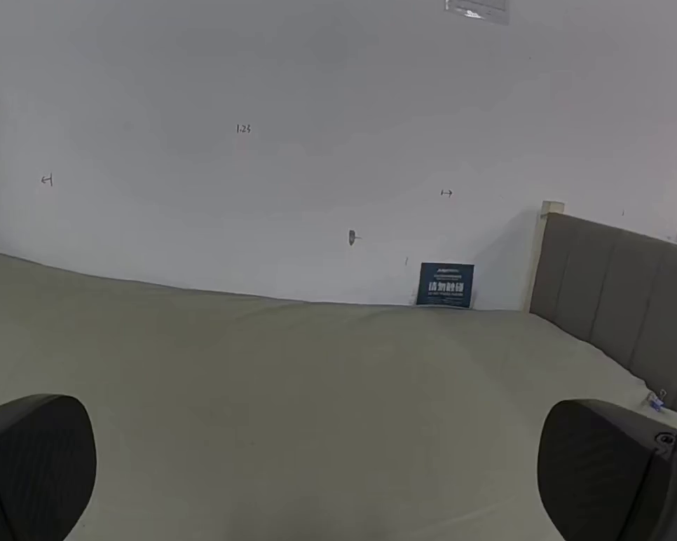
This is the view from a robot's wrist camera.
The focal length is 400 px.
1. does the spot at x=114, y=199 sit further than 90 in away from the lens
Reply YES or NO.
NO
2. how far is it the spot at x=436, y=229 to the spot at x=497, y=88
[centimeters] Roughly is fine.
48 cm
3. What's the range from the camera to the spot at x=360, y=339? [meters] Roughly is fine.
0.90 m
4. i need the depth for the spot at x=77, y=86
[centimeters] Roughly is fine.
94 cm
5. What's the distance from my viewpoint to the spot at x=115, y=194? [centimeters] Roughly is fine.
105 cm
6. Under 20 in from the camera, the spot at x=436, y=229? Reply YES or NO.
NO
